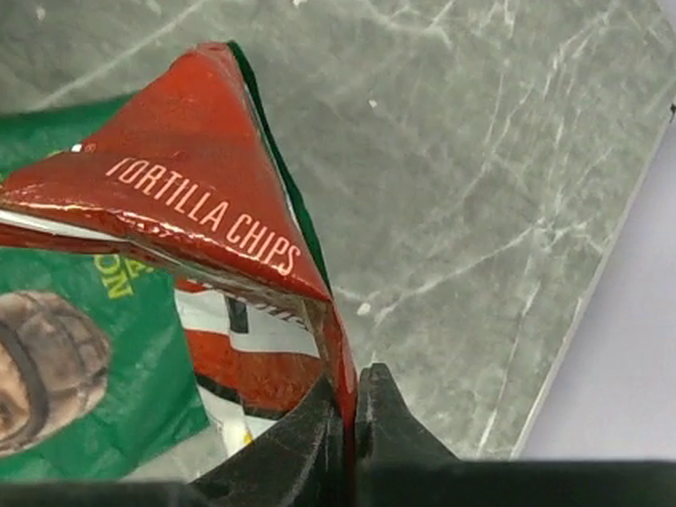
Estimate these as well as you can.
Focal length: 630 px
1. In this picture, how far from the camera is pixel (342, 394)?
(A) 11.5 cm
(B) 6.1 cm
(A)
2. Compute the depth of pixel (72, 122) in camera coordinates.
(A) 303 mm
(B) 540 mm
(A)
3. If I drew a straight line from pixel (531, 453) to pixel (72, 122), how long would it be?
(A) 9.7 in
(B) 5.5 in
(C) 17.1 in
(C)
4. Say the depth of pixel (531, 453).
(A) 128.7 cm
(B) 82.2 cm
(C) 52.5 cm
(C)
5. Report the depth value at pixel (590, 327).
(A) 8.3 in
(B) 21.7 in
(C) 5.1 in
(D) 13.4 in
(B)
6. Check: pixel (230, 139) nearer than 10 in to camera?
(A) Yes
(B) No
(A)
